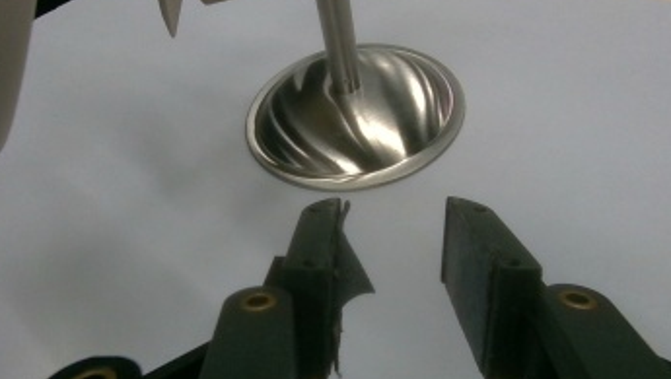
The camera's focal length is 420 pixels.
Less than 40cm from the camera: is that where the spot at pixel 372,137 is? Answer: Yes
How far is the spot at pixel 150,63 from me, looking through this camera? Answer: 37.4cm
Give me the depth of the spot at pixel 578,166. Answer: 22.5cm
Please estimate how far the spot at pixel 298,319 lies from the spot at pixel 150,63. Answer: 36.0cm
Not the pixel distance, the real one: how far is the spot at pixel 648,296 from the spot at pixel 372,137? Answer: 16.1cm
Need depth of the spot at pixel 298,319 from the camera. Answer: 7.5cm
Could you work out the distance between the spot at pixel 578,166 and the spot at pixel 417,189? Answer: 8.9cm
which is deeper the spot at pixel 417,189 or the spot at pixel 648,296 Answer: The spot at pixel 417,189
